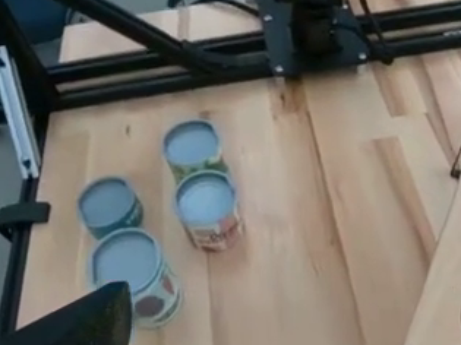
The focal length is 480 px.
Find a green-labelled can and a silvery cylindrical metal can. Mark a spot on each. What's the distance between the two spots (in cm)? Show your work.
Green-labelled can: pixel (109, 202), depth ≈ 50.6 cm
Silvery cylindrical metal can: pixel (190, 142), depth ≈ 50.7 cm
Offset across the image ≈ 10.8 cm
Depth offset = 50.7 - 50.6 = 0.1 cm
Total distance = sqrt(offset across the image^2 + depth offset^2) = sqrt(10.8^2 + 0.1^2) = 10.8 cm
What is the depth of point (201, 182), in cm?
47.7
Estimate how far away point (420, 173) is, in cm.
52.2
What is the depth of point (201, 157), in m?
0.49
